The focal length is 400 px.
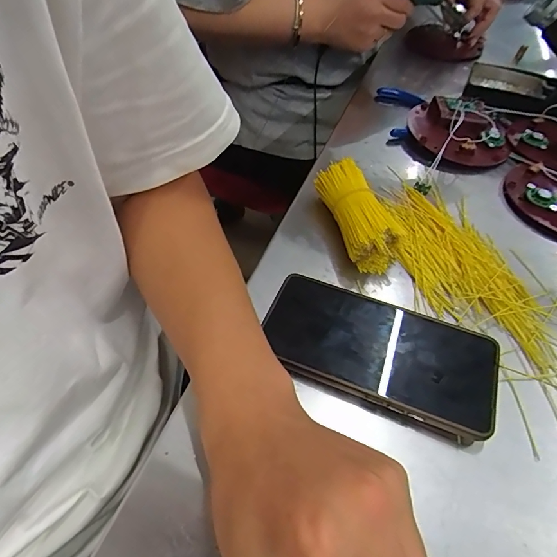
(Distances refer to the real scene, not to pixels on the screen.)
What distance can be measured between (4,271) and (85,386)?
10.5 centimetres

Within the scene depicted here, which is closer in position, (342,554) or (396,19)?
(342,554)

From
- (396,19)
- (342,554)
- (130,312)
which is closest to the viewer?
(342,554)

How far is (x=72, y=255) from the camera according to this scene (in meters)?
0.232

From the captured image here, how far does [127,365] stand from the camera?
31.1 cm

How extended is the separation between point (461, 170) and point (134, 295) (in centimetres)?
36.4

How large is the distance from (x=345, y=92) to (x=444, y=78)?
0.151 meters

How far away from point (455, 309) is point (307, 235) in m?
0.150

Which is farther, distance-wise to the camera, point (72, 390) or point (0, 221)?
point (72, 390)

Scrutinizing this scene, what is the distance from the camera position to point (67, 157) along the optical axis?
0.663 ft

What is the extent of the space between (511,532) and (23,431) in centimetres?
27.8

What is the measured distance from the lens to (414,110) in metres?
0.500

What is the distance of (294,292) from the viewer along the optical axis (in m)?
0.307

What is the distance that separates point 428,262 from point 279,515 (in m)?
0.251

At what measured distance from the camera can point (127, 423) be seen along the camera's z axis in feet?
1.060

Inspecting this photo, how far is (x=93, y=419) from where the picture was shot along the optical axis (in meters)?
0.276

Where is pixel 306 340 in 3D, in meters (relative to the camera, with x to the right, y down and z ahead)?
(0.020, 0.044, 0.282)

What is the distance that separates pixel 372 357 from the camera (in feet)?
0.903

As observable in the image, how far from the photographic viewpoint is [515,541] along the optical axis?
0.732 ft

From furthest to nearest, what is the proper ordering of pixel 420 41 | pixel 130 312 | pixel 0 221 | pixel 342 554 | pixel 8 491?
1. pixel 420 41
2. pixel 130 312
3. pixel 8 491
4. pixel 0 221
5. pixel 342 554

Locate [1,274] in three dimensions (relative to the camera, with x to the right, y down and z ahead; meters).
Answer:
(-0.121, -0.002, 0.173)

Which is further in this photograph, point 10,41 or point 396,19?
point 396,19

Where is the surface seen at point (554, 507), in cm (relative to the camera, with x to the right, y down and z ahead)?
(16.2, 13.4, 23.3)
